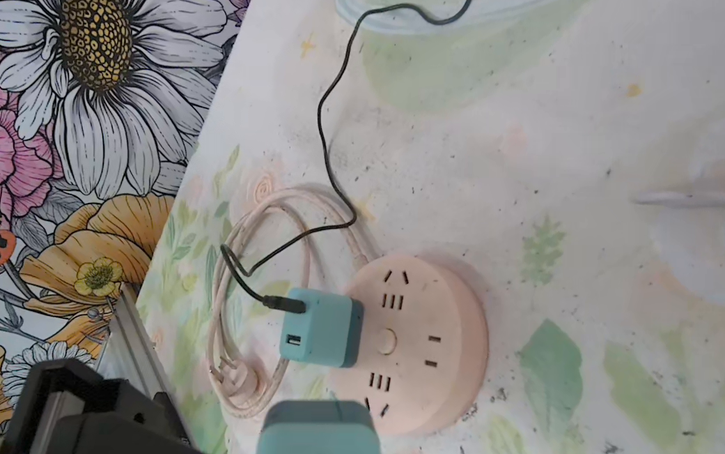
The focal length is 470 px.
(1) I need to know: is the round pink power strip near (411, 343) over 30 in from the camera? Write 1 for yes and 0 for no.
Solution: 0
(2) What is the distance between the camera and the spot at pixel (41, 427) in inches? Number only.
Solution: 5.0
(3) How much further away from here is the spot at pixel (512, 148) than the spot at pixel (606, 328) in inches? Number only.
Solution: 2.3
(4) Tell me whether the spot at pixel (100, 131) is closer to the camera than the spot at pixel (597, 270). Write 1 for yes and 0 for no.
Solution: 0
